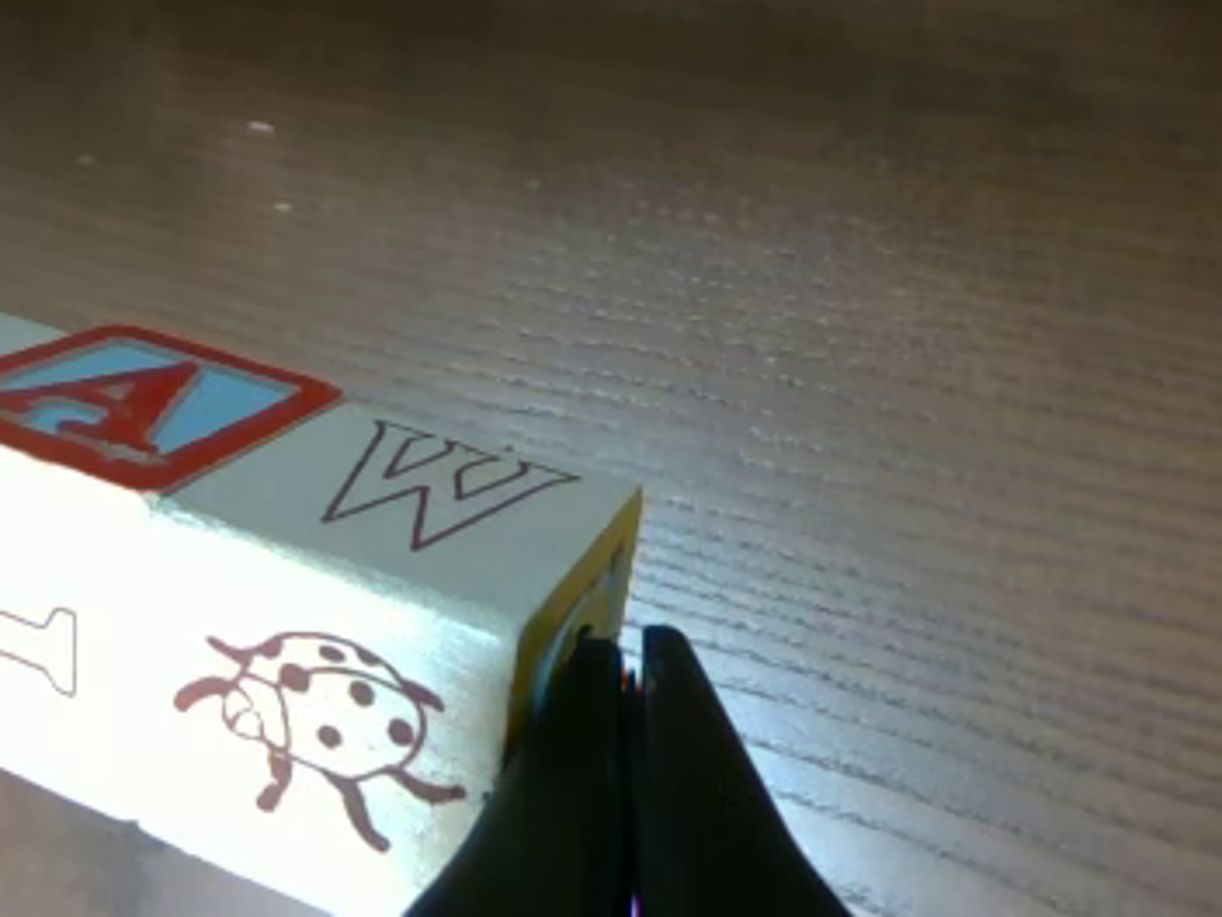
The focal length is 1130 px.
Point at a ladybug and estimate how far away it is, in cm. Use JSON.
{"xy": [317, 699], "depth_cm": 8.7}
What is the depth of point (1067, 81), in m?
0.198
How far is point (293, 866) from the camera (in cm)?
9.2
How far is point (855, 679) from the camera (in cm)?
21.0
